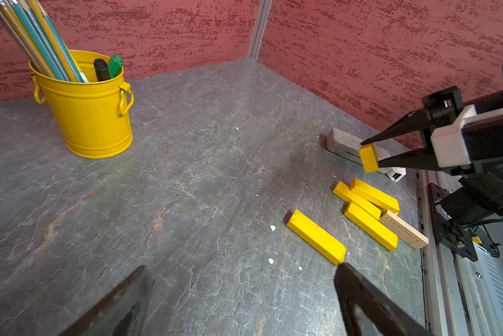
**Question:** Work out how far left or right the tan plank at column 406, row 232 is from the claw. Measure in meters.
**Answer:** 0.307 m to the right

**Question:** gripper pushed 0.3 m where it points... still short of the tan plank at column 406, row 232?
**Answer:** no

